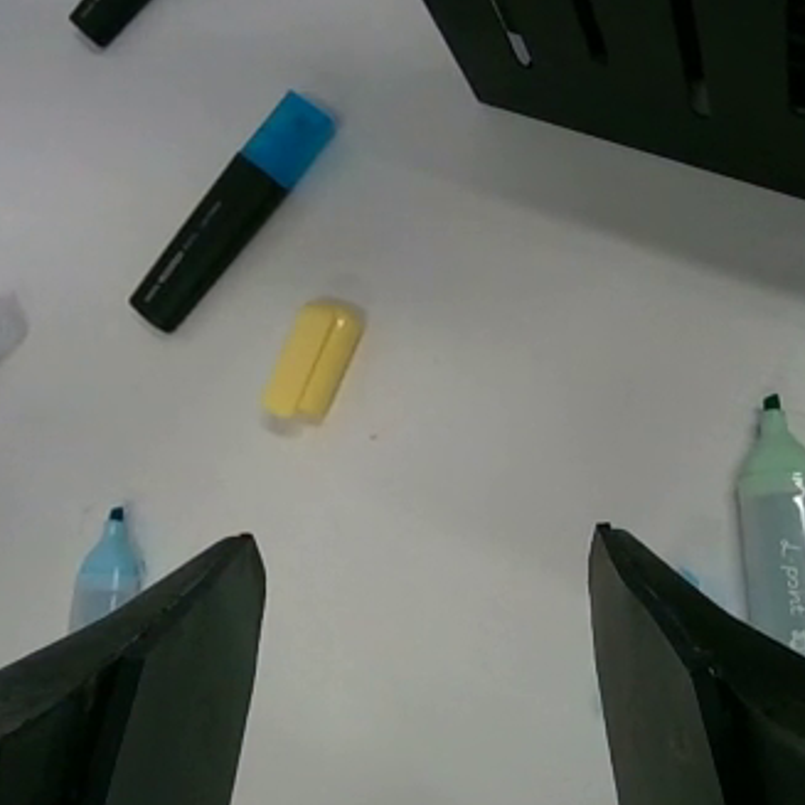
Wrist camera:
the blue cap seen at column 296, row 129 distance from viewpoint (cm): 36.9
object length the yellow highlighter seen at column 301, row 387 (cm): 4.5
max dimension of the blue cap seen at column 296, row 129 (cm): 3.2
